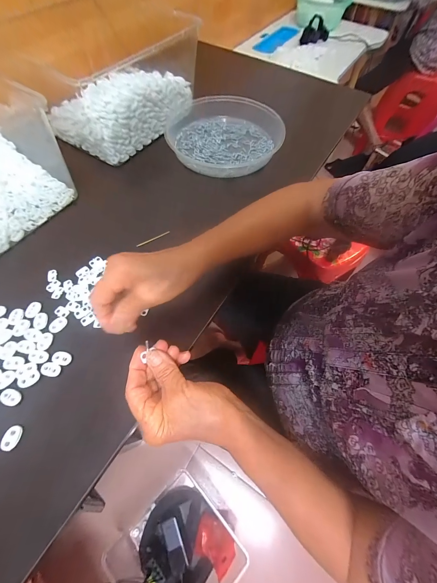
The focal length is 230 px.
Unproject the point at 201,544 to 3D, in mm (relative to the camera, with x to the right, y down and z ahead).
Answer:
(-55, 823, 764)

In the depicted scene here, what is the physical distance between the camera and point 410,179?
21.3 cm

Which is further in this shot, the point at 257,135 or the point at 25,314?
the point at 257,135

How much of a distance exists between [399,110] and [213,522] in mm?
2575

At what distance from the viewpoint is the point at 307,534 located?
23.0 cm

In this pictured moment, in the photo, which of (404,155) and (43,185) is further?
(404,155)

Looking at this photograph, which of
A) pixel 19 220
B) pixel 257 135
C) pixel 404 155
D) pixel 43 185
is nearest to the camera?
pixel 19 220

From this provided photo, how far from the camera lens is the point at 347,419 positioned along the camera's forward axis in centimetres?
24.5

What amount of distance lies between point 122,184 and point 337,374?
18.70 inches

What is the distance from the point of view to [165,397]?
0.213m

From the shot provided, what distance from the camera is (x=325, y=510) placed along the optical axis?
232mm

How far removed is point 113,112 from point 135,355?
0.414 m

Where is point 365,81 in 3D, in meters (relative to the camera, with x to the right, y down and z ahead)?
(0.962, -1.380, 1.538)

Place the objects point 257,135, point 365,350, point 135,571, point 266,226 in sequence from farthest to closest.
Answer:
1. point 135,571
2. point 257,135
3. point 266,226
4. point 365,350

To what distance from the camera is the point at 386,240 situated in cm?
24.6

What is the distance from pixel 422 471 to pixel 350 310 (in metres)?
0.151

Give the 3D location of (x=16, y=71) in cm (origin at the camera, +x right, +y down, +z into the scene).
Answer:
(-41.8, -45.6, 48.7)

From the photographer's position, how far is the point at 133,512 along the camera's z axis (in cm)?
79.0

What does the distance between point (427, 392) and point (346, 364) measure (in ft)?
0.275

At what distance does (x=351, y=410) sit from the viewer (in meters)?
0.243

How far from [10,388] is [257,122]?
0.636m

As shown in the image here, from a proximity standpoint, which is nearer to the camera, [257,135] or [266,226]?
[266,226]

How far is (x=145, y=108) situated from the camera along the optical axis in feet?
1.418
